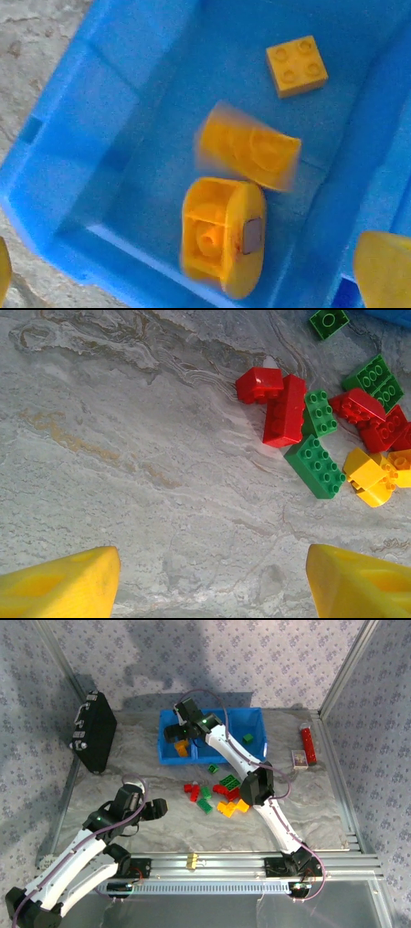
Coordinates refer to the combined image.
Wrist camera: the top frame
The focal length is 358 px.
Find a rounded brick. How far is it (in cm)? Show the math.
Pixel: (224, 237)
Edges: (221, 287), (224, 179)
Size in the image = √((224 − 221)² + (287 − 179)²) = 108 px
Physical size ≈ 5.7 cm
Depth = focal length × physical size / size in the image = 358 × 5.7 / 108 = 18.9 cm
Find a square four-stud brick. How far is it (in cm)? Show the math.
Pixel: (297, 66)
Edges: (288, 42), (305, 90)
Size in the image = √((305 − 288)² + (90 − 42)²) = 51 px
Physical size ≈ 3.4 cm
Depth = focal length × physical size / size in the image = 358 × 3.4 / 51 = 23.9 cm
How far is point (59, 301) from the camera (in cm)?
25.1
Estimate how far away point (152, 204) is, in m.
0.251
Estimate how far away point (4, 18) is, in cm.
32.4
